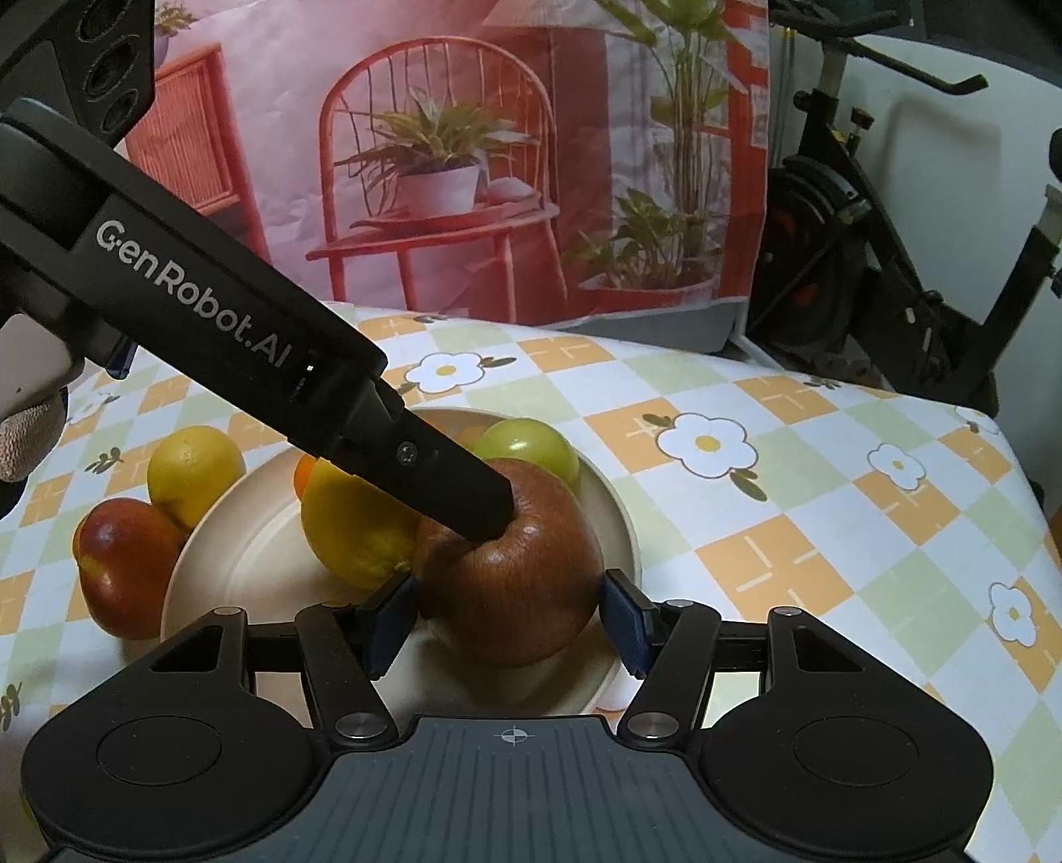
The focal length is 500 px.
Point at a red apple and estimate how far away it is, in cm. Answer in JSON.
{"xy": [510, 601], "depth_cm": 11.4}
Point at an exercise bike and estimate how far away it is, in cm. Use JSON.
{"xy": [835, 280], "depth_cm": 86.7}
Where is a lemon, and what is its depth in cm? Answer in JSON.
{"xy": [197, 463], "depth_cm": 20.9}
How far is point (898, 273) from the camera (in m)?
0.567
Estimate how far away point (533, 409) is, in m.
0.295
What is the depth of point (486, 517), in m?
0.113
